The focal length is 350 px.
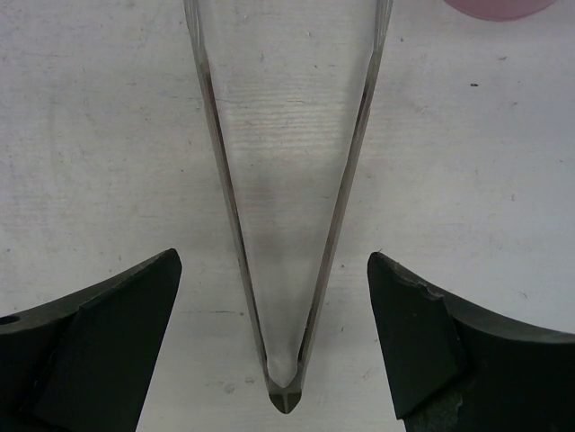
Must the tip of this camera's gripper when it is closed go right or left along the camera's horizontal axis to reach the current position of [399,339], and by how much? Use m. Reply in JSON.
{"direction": "right", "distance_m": 0.042}

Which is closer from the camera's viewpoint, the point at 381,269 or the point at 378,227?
the point at 381,269

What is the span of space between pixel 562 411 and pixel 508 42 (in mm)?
225

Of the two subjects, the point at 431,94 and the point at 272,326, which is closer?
the point at 431,94

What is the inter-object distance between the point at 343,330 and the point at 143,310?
0.503 feet

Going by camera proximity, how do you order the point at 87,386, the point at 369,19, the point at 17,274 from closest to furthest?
the point at 87,386
the point at 369,19
the point at 17,274

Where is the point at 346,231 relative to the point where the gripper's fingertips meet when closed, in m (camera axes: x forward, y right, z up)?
(0.075, 0.043, 0.010)

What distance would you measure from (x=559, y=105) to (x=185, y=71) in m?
0.228

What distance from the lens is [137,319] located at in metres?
0.110

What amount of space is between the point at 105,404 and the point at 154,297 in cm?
3.9

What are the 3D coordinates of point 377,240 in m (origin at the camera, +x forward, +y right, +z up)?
(0.225, 0.057, -0.012)

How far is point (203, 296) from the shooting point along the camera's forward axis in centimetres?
23.0

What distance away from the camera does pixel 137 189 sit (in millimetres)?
218

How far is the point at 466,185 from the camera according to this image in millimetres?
220

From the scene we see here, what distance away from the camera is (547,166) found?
0.219 metres

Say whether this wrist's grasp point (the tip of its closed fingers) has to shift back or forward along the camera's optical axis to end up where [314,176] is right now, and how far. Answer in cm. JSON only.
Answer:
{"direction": "forward", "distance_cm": 6.9}

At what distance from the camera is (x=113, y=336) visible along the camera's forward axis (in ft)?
0.310

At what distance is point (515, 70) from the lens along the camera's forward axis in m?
0.209

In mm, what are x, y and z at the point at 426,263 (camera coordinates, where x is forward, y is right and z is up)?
(228, 90, -27)

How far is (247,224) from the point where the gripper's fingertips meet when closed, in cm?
7.7

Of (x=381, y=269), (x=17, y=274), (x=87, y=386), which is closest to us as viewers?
(x=87, y=386)

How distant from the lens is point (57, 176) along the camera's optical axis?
0.708 feet

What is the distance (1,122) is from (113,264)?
10.7cm

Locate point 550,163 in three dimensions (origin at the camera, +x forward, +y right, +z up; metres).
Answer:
(0.218, 0.165, 0.036)

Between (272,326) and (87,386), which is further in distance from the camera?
(272,326)

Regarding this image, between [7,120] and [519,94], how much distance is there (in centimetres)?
31.1

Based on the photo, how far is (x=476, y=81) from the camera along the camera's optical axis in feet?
0.690
